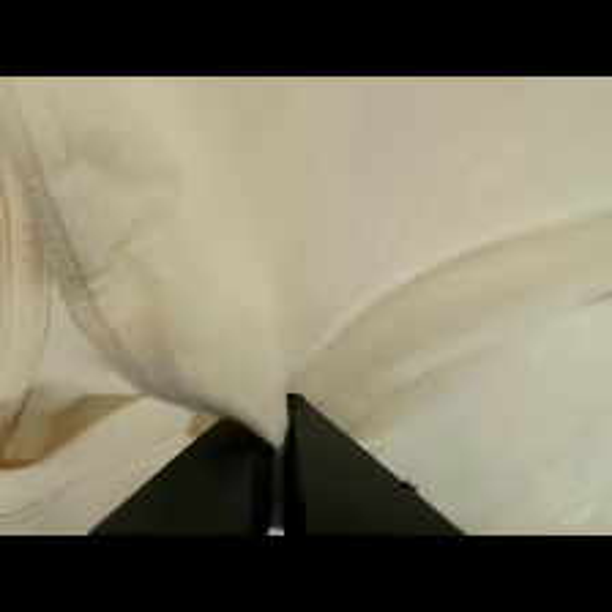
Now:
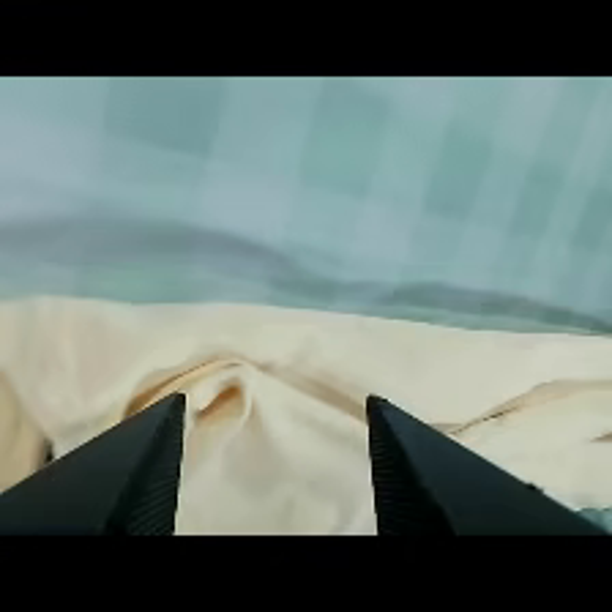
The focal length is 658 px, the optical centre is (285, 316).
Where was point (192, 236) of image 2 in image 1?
out of view
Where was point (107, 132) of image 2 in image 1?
out of view
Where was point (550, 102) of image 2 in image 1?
out of view
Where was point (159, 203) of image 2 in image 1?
out of view
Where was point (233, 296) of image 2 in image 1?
out of view
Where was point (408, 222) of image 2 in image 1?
out of view
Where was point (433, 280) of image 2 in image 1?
out of view
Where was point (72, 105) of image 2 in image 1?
out of view
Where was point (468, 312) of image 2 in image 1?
out of view
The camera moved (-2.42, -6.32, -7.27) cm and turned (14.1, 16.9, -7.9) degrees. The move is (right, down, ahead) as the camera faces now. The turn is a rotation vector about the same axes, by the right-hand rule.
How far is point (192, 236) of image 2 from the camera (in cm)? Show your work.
In image 1: out of view, so can't triangulate
Estimated depth ≈ 24.3 cm
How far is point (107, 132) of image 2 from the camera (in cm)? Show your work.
In image 1: out of view, so can't triangulate
Estimated depth ≈ 20.8 cm
